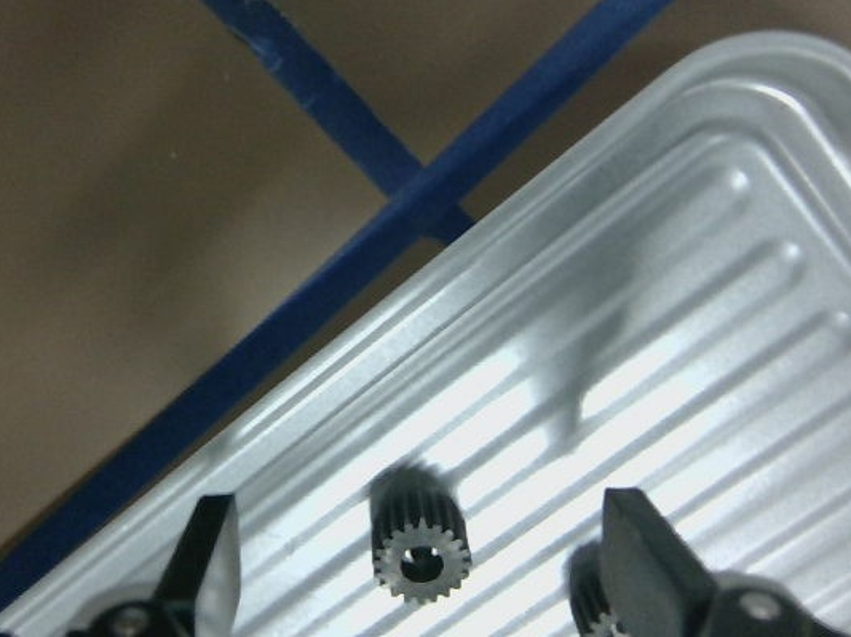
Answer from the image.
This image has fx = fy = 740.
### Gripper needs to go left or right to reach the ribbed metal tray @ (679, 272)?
Right.

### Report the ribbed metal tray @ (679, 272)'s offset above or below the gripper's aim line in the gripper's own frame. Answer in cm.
Up by 5.5 cm.

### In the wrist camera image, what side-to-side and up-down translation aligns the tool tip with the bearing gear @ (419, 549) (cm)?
Right by 0.0 cm; down by 0.6 cm.

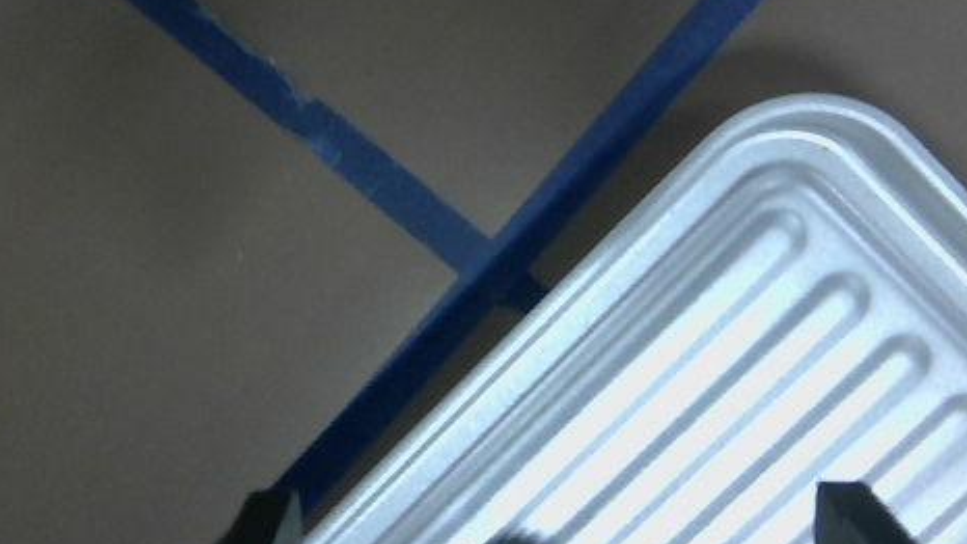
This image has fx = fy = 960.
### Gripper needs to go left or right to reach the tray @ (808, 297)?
Right.

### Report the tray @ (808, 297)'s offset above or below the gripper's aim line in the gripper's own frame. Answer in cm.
Up by 2.8 cm.

